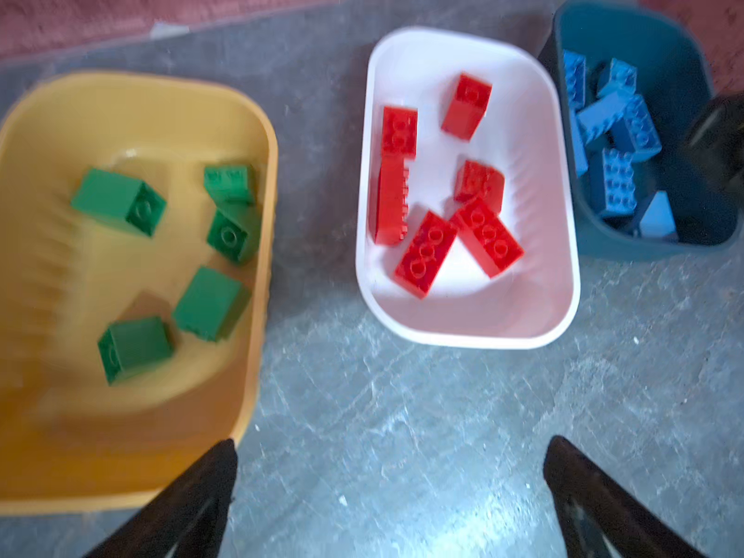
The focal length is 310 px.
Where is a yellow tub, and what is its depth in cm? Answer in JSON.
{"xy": [256, 144], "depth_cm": 24.8}
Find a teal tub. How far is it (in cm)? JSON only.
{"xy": [671, 29], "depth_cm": 32.1}
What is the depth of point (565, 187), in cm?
24.7
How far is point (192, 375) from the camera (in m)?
0.231
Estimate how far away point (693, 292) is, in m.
0.323
